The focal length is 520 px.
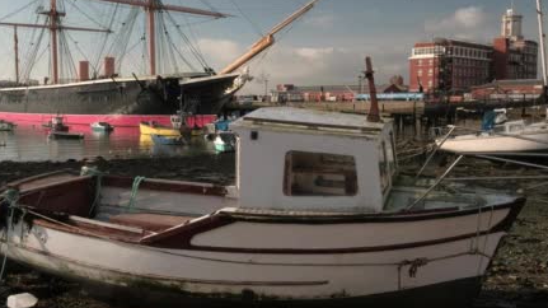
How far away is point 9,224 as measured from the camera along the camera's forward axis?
7647 millimetres

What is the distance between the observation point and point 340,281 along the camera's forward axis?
6.35 meters

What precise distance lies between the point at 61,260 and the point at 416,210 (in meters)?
4.80

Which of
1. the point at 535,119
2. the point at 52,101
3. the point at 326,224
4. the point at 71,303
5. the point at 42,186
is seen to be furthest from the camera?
the point at 52,101

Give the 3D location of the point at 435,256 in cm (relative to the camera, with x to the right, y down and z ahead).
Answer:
(191, 122, 642)

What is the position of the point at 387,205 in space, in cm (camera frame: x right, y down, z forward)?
(146, 67, 696)

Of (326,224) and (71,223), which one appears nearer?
(326,224)

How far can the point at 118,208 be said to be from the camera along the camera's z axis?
9.61m

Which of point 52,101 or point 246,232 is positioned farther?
point 52,101

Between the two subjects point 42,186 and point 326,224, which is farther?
point 42,186

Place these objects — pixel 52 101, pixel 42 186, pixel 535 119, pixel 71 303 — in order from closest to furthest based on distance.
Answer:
pixel 71 303 < pixel 42 186 < pixel 535 119 < pixel 52 101

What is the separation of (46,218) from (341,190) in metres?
4.13

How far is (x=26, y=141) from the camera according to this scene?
46082 mm

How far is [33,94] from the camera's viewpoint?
251ft

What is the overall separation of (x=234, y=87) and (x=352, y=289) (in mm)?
53805

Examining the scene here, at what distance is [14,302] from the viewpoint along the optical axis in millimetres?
6861

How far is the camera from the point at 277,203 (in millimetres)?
6386

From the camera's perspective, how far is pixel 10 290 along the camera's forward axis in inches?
295

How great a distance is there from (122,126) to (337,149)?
58298 millimetres

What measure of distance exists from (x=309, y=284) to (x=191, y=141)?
40.8 metres

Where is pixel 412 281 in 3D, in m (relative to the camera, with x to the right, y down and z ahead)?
(1.65, 1.53, 6.46)

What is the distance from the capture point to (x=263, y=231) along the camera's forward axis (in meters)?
6.10

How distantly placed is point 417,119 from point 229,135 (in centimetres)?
2293
